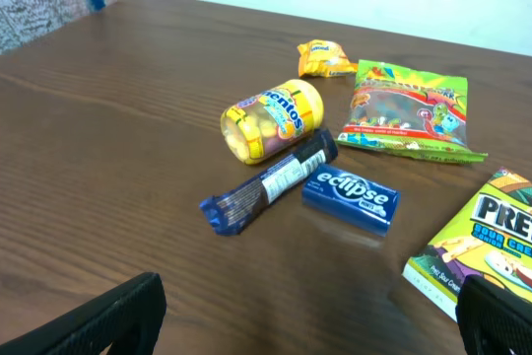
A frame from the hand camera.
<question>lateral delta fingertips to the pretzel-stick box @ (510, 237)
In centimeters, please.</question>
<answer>Right by 14.8 cm</answer>
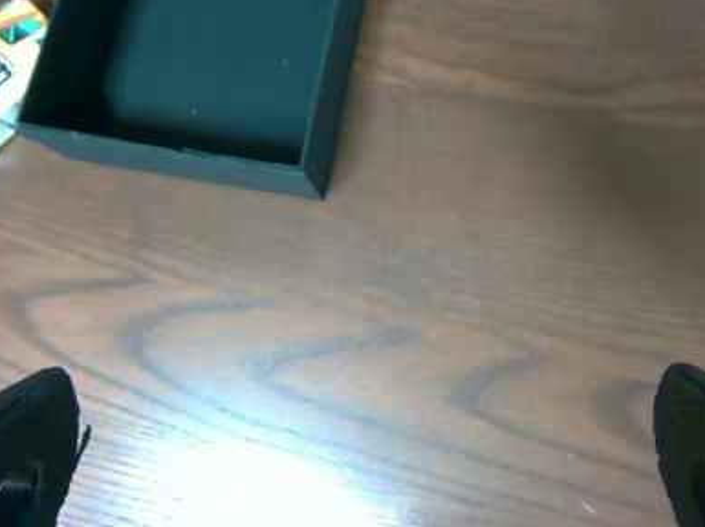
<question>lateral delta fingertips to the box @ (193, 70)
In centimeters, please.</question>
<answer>Left by 13.2 cm</answer>
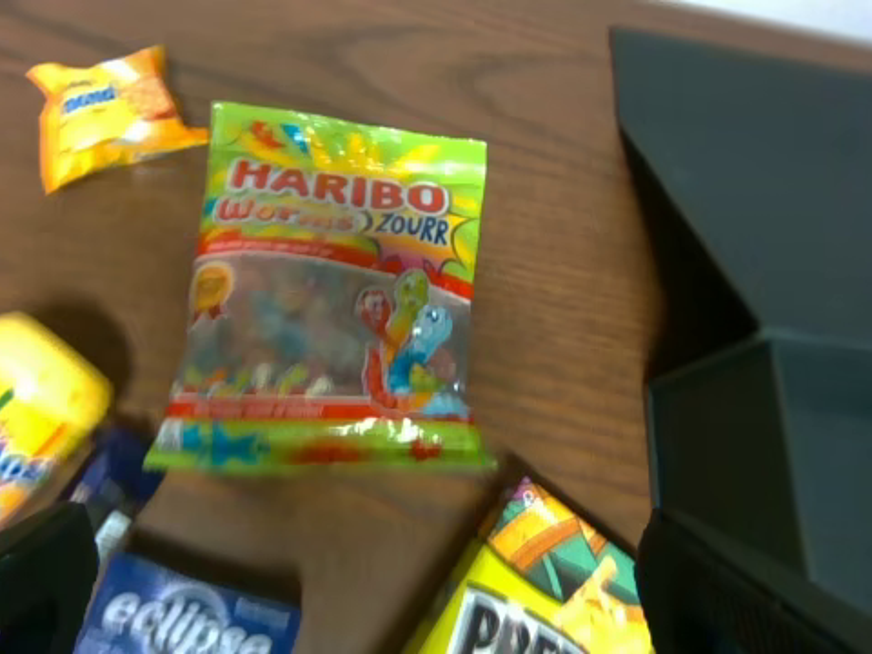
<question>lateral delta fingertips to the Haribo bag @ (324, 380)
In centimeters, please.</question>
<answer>Left by 1.6 cm</answer>
